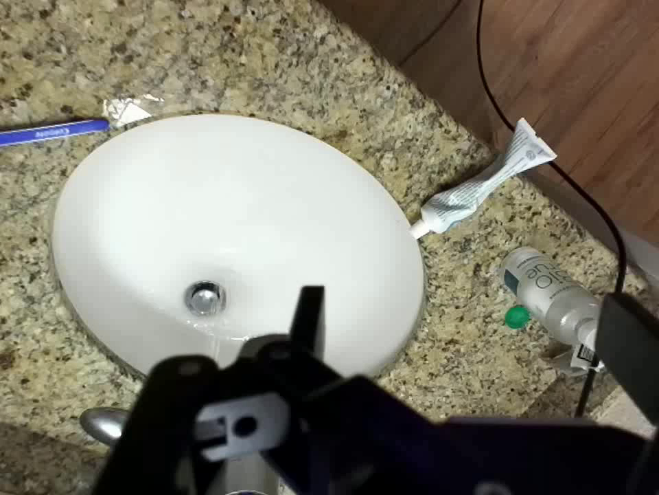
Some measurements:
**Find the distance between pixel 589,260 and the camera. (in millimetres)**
587 mm

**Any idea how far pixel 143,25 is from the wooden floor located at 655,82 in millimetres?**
1451 mm

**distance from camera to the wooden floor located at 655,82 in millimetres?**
1362 mm

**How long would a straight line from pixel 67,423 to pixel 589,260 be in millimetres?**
637 mm

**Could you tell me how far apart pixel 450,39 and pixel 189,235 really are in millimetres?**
1001 mm

